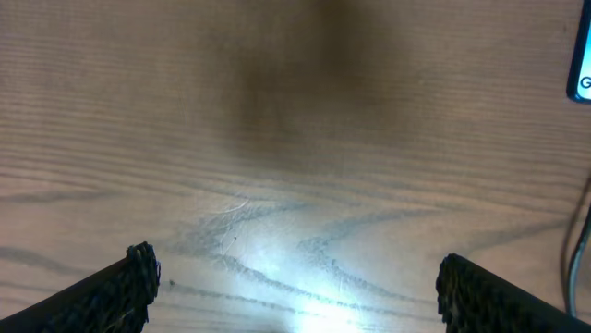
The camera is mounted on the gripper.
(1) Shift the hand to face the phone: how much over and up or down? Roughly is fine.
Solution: 21 cm right, then 3 cm up
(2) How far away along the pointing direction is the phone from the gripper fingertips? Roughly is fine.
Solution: 16 cm
